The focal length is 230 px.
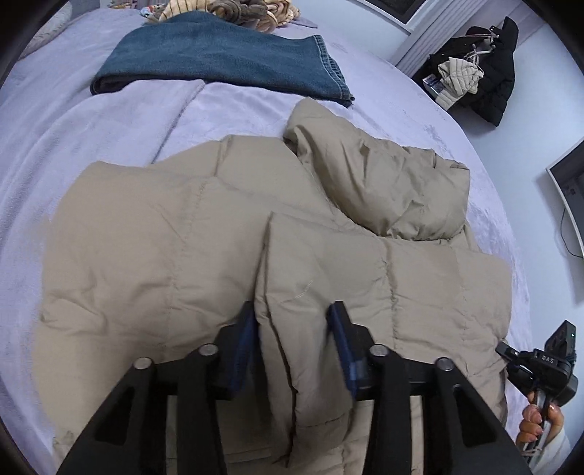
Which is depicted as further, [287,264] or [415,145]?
[415,145]

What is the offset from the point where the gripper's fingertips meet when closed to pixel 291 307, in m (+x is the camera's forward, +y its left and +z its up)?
(-0.030, 0.001, 0.008)

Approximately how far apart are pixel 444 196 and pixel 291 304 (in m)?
0.201

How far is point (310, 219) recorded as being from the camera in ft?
0.473

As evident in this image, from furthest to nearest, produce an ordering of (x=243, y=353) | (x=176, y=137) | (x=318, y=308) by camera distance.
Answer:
(x=176, y=137) > (x=318, y=308) > (x=243, y=353)

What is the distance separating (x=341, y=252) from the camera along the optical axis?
0.133 metres

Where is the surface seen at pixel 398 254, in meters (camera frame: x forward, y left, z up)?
(0.161, -0.081, -0.003)

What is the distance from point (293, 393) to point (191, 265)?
0.081 meters

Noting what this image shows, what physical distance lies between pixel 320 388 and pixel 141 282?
10.1 centimetres

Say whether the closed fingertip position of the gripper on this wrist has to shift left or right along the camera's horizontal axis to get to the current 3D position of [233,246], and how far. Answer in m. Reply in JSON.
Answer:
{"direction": "left", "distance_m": 0.032}

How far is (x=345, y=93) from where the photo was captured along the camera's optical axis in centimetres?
27.7

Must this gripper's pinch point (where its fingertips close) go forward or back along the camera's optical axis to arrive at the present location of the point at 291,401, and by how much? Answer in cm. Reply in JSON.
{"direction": "back", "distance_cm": 4.2}

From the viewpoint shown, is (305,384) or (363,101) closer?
(305,384)

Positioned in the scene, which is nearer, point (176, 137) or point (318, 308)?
point (318, 308)

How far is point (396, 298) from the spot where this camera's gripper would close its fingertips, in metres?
0.071

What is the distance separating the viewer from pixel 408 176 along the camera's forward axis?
187mm

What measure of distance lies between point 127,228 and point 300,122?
0.511 feet

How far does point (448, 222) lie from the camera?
19.0 cm

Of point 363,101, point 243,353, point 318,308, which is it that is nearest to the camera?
point 243,353

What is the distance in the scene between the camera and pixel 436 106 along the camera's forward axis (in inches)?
25.15

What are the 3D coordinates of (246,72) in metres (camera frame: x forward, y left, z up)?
(0.220, 0.061, 0.228)

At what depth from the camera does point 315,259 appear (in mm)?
119

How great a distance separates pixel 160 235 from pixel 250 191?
6.2 centimetres

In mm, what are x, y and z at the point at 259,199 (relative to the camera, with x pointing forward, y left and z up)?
(134, 21, 31)

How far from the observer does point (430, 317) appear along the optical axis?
147mm

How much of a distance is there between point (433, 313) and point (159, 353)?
0.186m

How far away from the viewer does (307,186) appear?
15.5 cm
